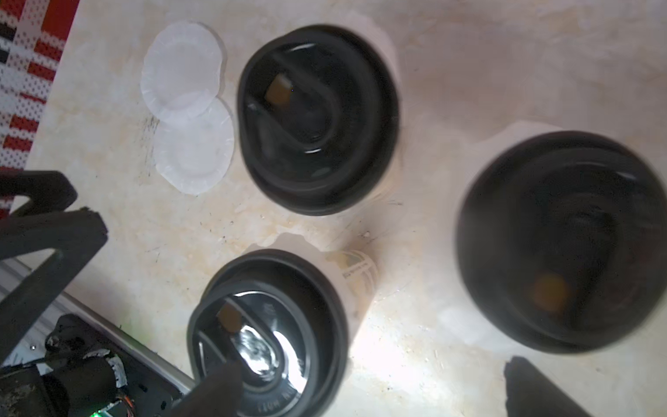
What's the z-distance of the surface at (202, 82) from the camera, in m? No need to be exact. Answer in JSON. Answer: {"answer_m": 0.39}
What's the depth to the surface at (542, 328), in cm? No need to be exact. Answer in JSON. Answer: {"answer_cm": 11}
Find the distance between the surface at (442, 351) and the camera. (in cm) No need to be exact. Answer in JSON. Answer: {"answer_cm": 29}
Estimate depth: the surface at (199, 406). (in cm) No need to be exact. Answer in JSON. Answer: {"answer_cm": 8}
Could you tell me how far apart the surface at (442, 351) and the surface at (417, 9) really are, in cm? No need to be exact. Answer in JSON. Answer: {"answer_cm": 34}
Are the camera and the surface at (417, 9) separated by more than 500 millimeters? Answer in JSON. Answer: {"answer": false}
